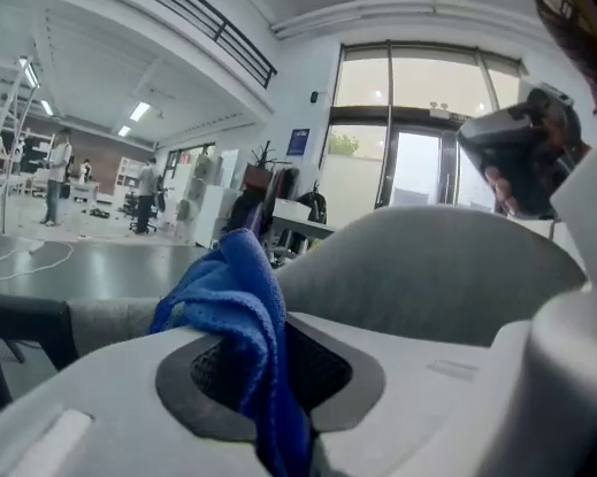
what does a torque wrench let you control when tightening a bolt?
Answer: how much torque is applied
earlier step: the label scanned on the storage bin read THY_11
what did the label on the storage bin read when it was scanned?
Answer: it read THY_11
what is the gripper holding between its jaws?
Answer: a blue cloth
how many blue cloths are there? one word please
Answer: one
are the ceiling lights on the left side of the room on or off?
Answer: the ceiling lights are on.
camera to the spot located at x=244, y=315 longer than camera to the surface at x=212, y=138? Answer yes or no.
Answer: No
